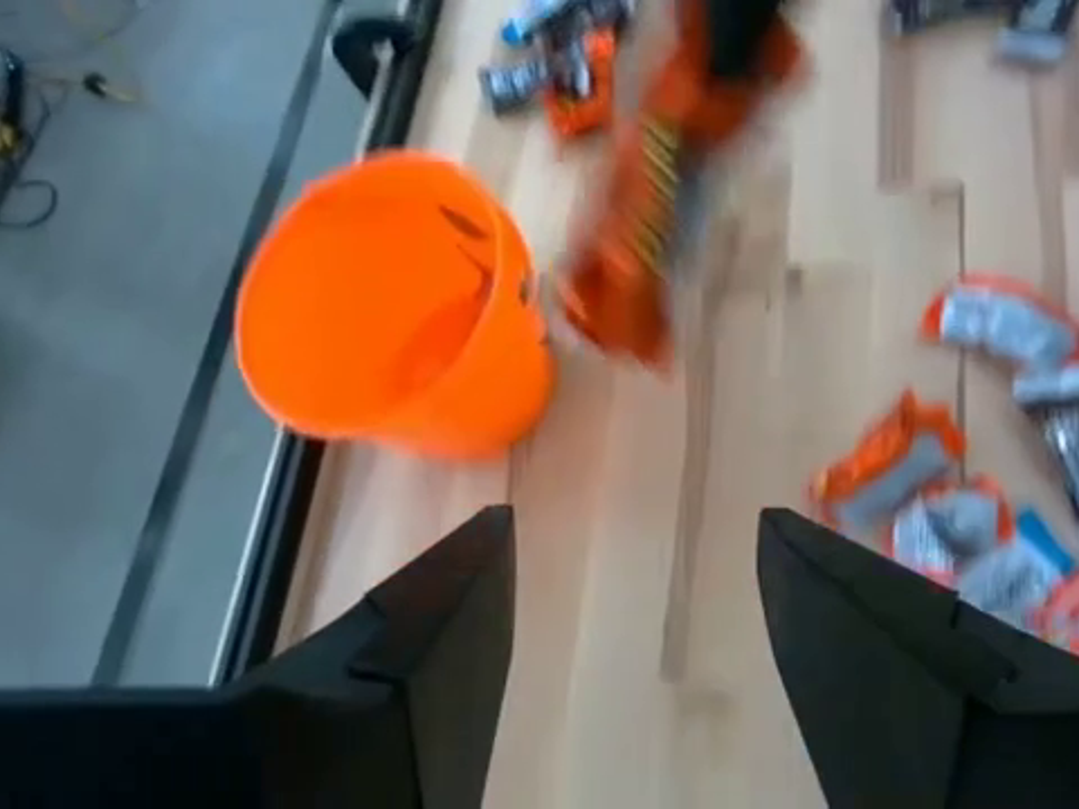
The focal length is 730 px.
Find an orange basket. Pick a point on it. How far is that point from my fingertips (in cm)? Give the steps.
Where the fingertips would meet: pixel (640, 538), depth ≈ 11.0 cm
Orange basket: pixel (394, 356), depth ≈ 45.2 cm
Ahead = object depth - fingertip depth = 45.2 - 11.0 = 34.2 cm
Right of the fingertips ≈ -12.1 cm
Down from the fingertips ≈ -5.3 cm
Total distance = √(ahead² + right² + down²) = √(34.2² + (-12.1)² + (-5.3)²) = 36.7 cm
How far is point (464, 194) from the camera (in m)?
0.35
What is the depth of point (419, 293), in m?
0.44
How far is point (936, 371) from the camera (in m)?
0.35
